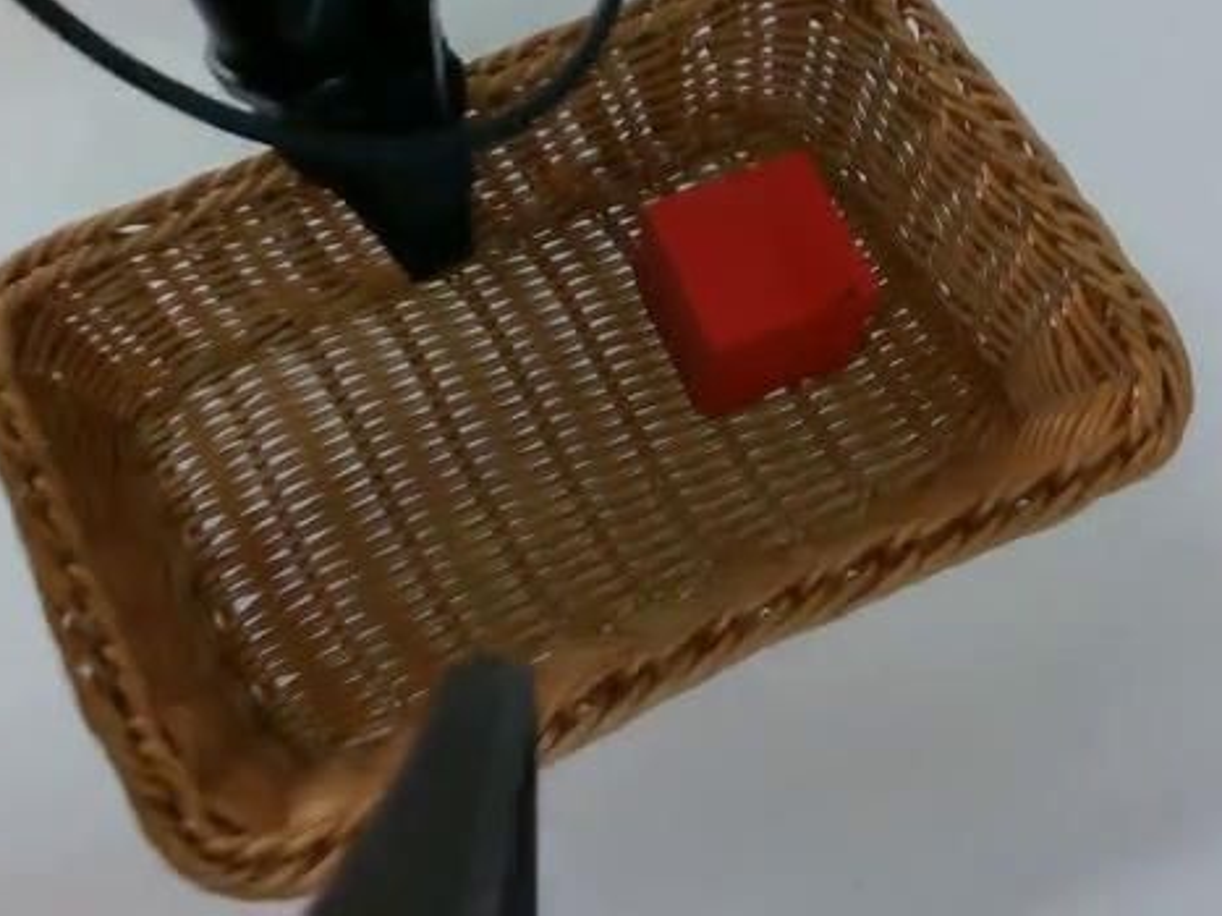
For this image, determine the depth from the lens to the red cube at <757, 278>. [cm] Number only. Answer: 51.7
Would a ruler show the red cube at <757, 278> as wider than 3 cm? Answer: Yes
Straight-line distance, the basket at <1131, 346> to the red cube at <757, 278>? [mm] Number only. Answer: 115
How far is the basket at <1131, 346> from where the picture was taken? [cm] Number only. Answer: 46.3
